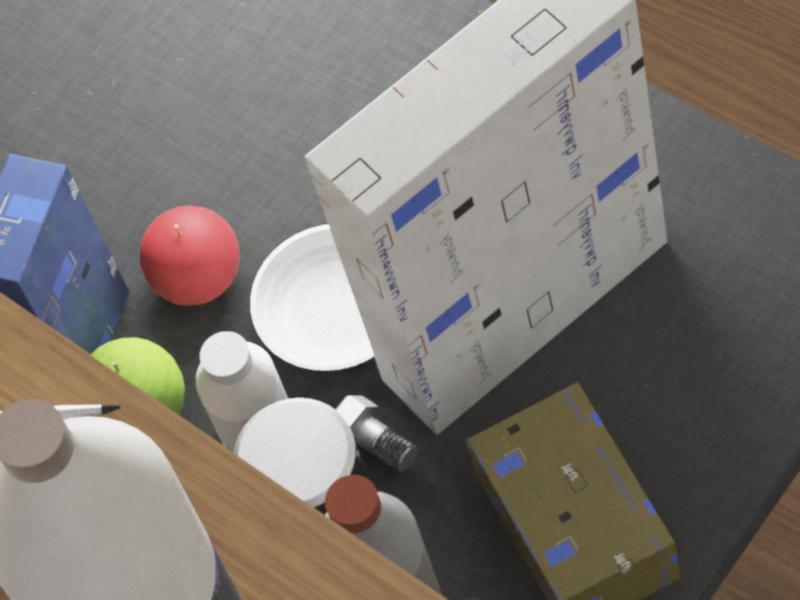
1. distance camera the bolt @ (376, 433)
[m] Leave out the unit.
1.74
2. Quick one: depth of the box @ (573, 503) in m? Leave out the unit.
1.66
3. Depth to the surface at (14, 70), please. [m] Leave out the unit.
1.94
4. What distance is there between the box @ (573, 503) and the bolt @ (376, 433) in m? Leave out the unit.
0.15
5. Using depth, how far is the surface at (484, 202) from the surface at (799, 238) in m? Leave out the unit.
0.29
